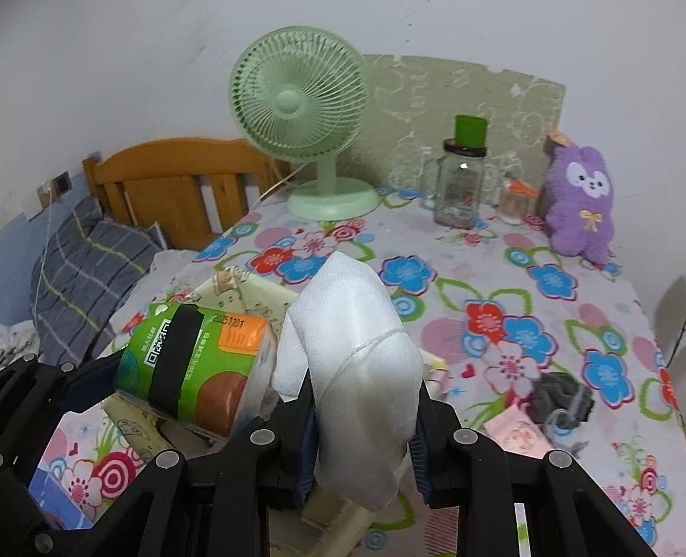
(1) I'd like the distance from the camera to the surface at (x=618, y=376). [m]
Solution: Looks like 0.245 metres.
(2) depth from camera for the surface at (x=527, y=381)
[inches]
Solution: Looks like 10.3 inches.
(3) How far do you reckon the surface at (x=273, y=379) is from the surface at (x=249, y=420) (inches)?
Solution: Roughly 0.8 inches in a straight line.
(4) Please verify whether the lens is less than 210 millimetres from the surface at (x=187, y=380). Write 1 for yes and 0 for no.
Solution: 1
